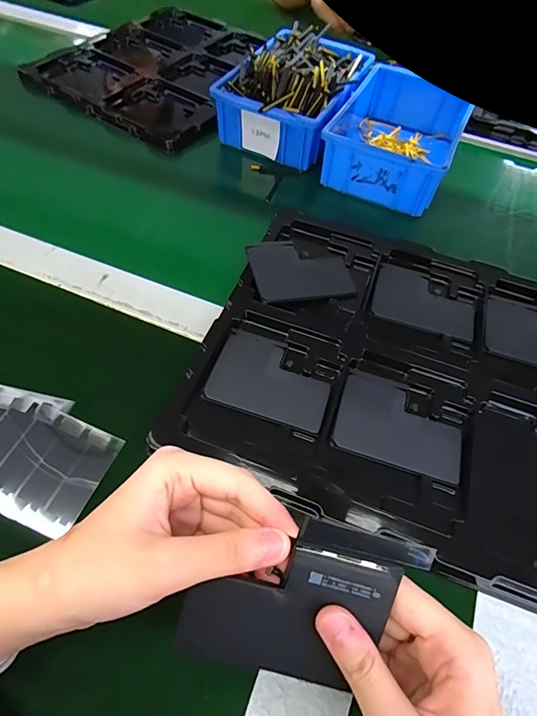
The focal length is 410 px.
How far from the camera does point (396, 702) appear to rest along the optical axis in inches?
6.42

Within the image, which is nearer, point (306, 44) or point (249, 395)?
point (249, 395)

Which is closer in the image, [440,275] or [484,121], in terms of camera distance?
[440,275]

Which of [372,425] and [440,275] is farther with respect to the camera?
[440,275]

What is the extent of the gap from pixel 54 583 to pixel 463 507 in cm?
23.6

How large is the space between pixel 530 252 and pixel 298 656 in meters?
0.458

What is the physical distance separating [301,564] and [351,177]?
414 millimetres

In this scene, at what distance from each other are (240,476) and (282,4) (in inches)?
36.44

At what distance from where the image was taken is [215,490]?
0.198 m

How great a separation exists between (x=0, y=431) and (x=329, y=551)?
24.4cm

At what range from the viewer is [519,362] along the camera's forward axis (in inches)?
13.46

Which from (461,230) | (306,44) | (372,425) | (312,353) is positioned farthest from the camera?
(306,44)

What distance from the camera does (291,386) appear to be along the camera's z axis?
1.037 ft

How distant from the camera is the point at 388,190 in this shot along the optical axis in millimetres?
454

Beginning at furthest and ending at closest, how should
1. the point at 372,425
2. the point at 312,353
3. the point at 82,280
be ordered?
the point at 82,280 > the point at 312,353 > the point at 372,425

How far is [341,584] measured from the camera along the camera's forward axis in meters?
0.182

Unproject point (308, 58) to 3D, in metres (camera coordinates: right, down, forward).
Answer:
(0.050, -0.380, 0.518)

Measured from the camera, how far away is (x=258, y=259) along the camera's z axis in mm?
377

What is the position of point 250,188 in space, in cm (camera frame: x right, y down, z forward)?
(-2.4, -22.7, 55.0)

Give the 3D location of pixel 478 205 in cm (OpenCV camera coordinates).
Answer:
(24.8, -18.0, 48.4)

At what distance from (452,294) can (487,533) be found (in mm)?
213

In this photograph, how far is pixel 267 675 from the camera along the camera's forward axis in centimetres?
22.8

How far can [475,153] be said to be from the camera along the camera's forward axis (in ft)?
1.896
